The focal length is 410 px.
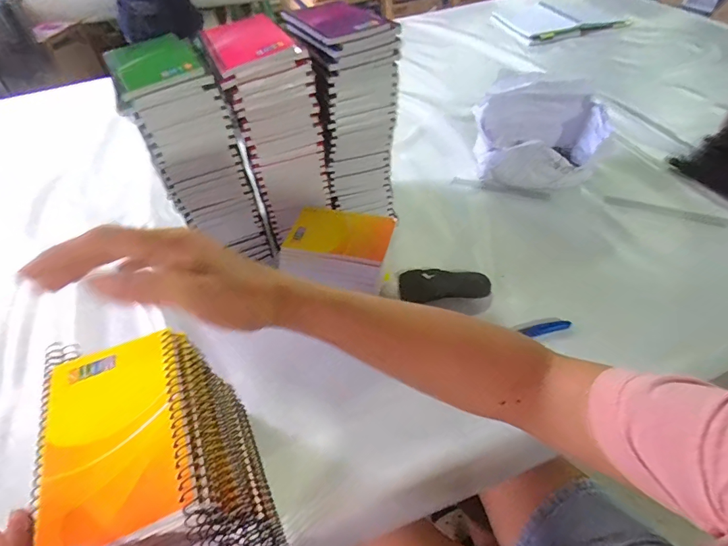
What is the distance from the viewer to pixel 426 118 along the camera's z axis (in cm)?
82.1

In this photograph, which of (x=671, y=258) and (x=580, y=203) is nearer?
(x=671, y=258)

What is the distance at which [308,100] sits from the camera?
17.81 inches

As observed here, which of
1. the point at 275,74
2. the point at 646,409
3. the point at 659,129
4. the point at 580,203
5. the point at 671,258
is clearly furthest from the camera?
the point at 659,129

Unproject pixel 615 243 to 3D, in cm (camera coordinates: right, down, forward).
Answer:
(35.9, -4.2, 58.4)

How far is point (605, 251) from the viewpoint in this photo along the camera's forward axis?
0.580 meters

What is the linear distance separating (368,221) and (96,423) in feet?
1.153

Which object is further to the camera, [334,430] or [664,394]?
[334,430]

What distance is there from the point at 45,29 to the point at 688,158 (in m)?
2.434

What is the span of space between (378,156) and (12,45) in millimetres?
1416

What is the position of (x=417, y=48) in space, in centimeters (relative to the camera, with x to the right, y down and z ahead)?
(16.3, -68.2, 124.1)

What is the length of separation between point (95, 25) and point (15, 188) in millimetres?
1524

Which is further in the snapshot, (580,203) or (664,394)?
(580,203)

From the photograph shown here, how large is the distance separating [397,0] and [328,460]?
1.743m

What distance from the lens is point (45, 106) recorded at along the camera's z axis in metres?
0.962

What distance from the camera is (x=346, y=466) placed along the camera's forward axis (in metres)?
0.412

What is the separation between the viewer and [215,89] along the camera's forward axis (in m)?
0.418

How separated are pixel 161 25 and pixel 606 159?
70.62 inches

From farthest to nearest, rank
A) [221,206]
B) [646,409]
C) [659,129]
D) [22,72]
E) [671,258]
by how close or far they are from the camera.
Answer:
[22,72] > [659,129] > [671,258] > [221,206] > [646,409]

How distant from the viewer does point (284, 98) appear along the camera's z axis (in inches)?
17.39

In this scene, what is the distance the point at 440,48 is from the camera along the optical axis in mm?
1203

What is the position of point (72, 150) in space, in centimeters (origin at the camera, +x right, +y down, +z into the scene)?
(-60.0, -25.2, 84.1)

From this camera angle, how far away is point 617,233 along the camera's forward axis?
1.947ft
